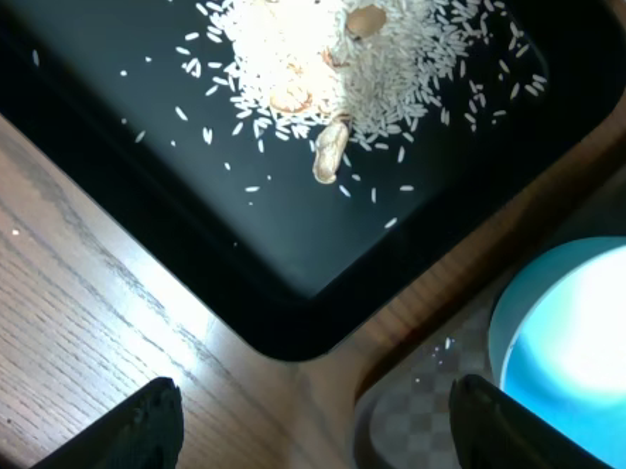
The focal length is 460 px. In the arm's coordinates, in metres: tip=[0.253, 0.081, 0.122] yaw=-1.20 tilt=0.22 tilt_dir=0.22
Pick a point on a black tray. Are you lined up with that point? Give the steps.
Black tray: pixel (291, 260)
Where the gripper would land: (302, 242)
Offset right in the picture: about -0.006 m
Offset up in the picture: about -0.010 m
Picture right, in the arm's axes = (cos(yaw), sin(yaw)) = (cos(-1.20), sin(-1.20)) = (0.362, -0.932)
Picture up, in the arm's axes = (-sin(yaw), cos(yaw)) = (0.932, 0.362)
Move = offset right * picture right + offset up * picture up = -0.006 * (0.362, -0.932) + (-0.010) * (0.932, 0.362) = (-0.011, 0.002) m
Goal = tip + move = (0.253, 0.081) + (-0.011, 0.002) = (0.242, 0.083) m
Length of the move = sqrt((-0.011)^2 + 0.002^2) = 0.011 m
Lined up (within 0.02 m)? 0.011 < 0.02, so yes
